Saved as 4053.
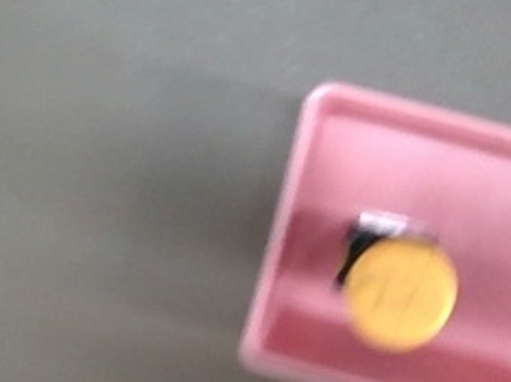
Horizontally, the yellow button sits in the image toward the right.
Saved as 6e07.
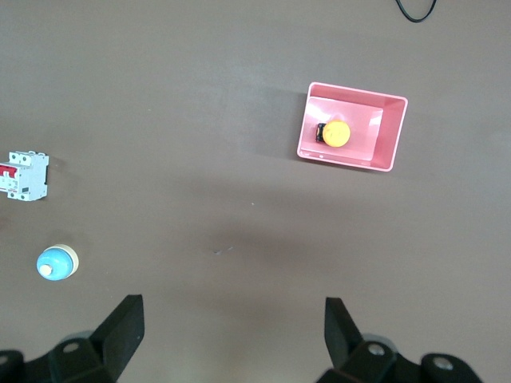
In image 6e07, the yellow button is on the right.
